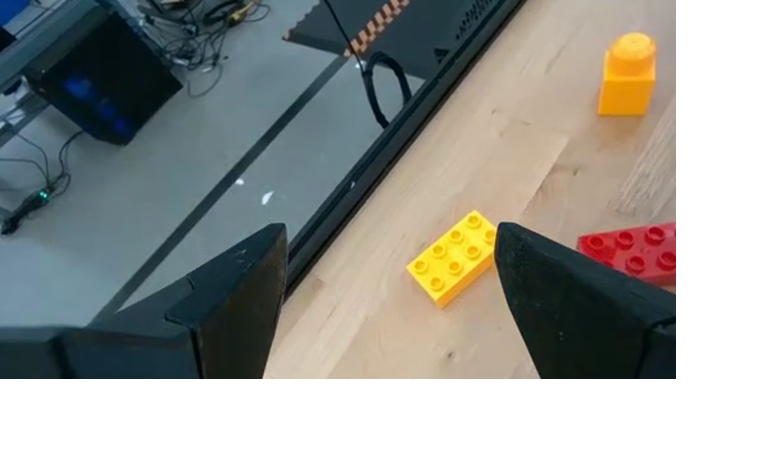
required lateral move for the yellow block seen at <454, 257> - Right.
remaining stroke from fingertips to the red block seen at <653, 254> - 11.2 cm.
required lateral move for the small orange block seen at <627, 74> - Right.
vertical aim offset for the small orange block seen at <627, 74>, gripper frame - 2.5 cm up.
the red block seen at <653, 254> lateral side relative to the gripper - Right.
